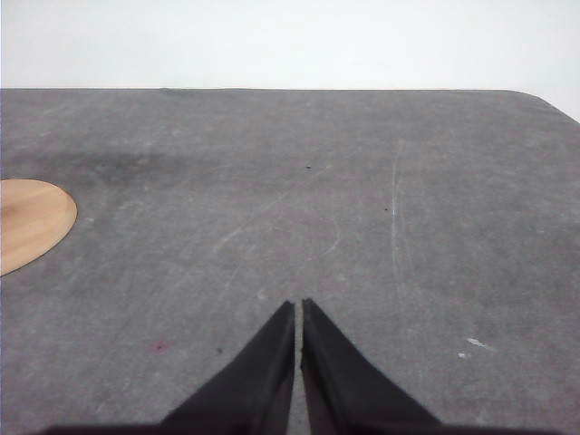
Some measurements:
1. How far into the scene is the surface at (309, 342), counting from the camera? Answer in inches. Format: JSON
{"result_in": 3.8}
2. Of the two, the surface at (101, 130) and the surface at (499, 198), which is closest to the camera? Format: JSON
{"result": "surface at (499, 198)"}
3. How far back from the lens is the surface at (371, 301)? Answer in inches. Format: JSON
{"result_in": 11.2}
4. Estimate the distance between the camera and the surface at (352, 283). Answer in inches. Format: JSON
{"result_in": 11.7}
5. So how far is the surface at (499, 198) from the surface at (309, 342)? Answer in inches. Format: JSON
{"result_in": 14.3}
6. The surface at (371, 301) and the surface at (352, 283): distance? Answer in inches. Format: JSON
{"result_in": 0.8}
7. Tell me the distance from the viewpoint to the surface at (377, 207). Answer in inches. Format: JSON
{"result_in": 15.1}
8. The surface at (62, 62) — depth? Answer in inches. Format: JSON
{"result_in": 26.4}
